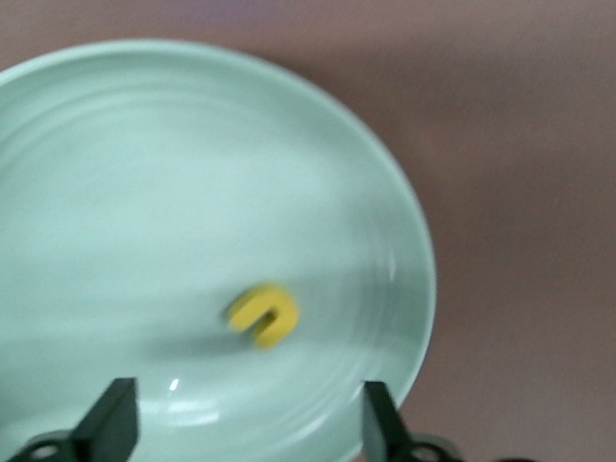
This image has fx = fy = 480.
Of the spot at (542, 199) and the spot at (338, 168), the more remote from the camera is the spot at (542, 199).
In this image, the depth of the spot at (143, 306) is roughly 19.0 cm.
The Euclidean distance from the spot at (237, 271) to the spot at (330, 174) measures 5.3 cm.
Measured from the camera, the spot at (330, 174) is 17.5 cm away.
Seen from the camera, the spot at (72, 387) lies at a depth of 19.8 cm.
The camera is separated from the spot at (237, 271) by 19.0 cm.
